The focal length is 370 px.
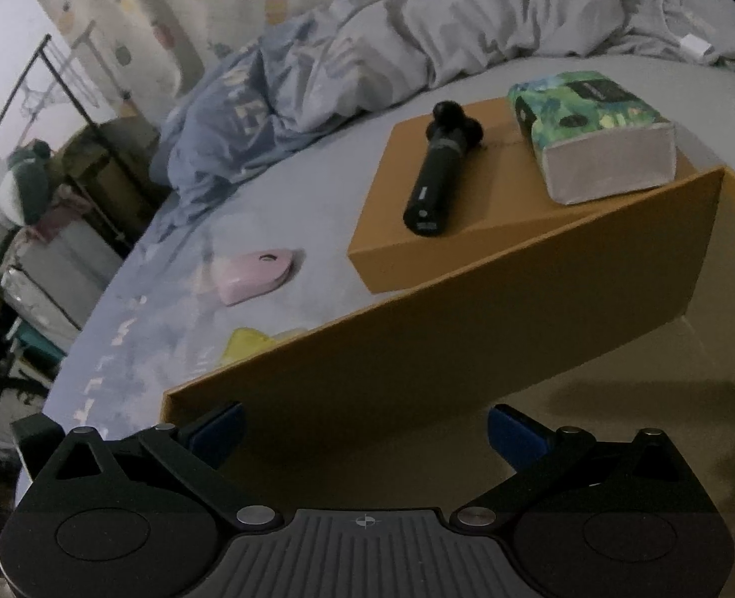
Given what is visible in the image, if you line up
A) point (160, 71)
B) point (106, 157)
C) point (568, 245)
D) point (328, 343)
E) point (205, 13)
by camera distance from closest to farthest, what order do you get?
point (568, 245)
point (328, 343)
point (205, 13)
point (160, 71)
point (106, 157)

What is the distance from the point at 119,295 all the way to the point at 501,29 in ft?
3.135

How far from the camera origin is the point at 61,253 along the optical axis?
89.8cm

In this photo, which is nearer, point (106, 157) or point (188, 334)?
point (188, 334)

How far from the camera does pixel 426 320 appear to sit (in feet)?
0.467

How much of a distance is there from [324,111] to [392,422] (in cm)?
58.2

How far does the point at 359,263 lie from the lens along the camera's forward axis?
11.55 inches

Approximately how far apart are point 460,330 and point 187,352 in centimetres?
35.2

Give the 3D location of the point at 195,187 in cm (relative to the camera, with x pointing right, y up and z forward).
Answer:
(-36.3, 23.8, 71.3)

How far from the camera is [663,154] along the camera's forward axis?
0.169m

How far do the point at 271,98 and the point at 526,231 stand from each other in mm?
713

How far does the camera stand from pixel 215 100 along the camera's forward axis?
27.60 inches

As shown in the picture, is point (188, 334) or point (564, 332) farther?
point (188, 334)

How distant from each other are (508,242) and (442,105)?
145mm

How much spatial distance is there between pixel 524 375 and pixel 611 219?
101 millimetres

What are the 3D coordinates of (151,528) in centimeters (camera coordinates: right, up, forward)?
(-3.5, -3.7, 4.5)

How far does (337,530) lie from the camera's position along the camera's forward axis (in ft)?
0.169

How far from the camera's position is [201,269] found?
531 millimetres

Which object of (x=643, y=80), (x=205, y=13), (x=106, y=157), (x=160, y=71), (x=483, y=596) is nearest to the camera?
(x=483, y=596)

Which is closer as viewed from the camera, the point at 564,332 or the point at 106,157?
the point at 564,332

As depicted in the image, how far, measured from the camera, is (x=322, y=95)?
2.002ft

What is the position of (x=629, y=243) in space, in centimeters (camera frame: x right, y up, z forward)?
(10.4, 2.3, 12.3)

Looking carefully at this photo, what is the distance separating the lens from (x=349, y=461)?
219 mm
